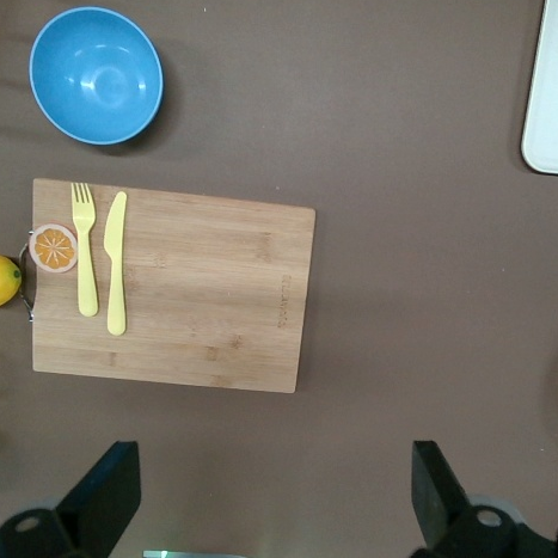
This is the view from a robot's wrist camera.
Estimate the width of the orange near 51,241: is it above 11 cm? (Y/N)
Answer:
N.
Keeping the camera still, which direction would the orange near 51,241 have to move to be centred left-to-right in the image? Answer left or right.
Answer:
right
